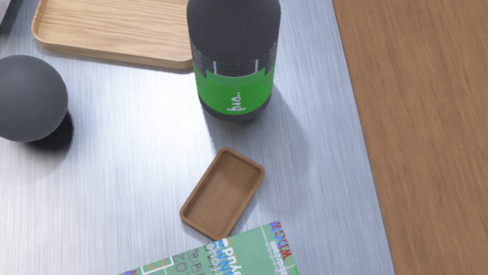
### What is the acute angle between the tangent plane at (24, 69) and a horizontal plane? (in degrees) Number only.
24

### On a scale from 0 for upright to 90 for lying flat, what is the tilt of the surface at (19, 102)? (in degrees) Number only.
54

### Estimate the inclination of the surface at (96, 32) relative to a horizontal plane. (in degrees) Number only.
0

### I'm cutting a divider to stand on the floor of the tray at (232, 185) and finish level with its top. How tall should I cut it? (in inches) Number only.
0.3

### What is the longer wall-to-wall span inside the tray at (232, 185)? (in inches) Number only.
2.5

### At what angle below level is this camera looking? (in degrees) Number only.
67

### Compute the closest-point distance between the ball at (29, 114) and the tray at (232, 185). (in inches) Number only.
4.5

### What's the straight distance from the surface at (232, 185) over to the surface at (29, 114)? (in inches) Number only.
6.3

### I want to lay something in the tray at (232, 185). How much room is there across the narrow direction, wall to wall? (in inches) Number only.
1.4

